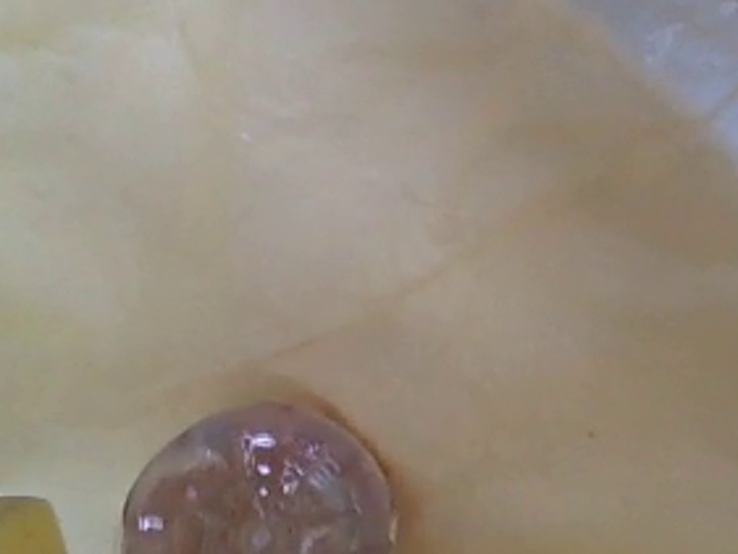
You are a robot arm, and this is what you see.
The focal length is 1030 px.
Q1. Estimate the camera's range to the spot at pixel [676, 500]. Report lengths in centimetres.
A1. 15.0 centimetres

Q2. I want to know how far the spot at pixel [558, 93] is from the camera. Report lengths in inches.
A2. 4.9 inches

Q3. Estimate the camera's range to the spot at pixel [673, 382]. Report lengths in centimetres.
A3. 14.1 centimetres

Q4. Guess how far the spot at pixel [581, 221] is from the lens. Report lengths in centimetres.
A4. 13.7 centimetres

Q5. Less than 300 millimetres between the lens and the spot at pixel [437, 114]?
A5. Yep

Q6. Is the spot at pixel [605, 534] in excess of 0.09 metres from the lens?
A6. Yep

